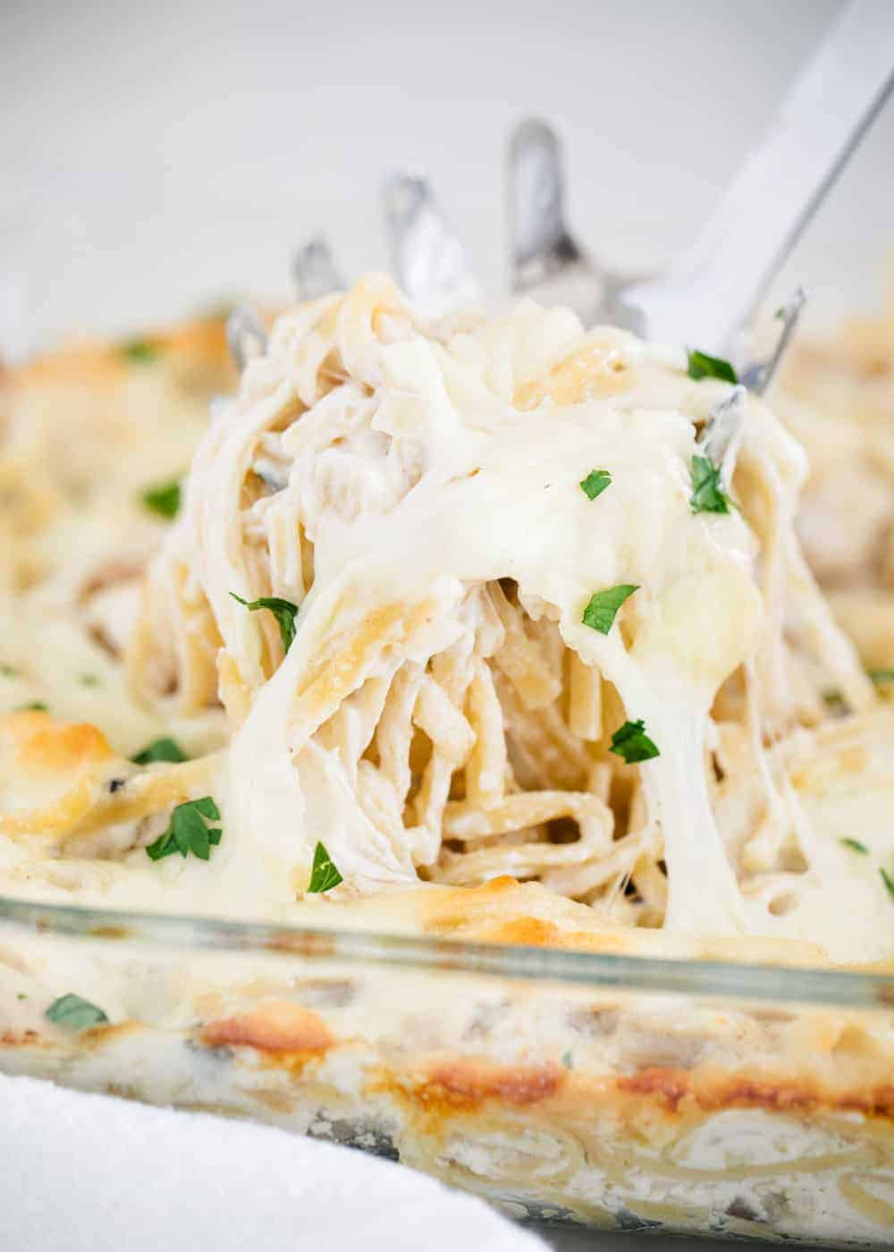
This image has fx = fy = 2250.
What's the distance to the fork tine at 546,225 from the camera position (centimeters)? Estimated at 32.5 cm.
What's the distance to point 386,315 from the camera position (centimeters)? Estimated at 26.7 cm.
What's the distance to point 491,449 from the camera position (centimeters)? Estimated at 25.1 cm.
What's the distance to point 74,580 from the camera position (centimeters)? Estimated at 33.3 cm.
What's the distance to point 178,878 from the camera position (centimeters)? Estimated at 24.8 cm.
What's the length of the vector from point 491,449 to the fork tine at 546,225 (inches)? approx 3.3 in
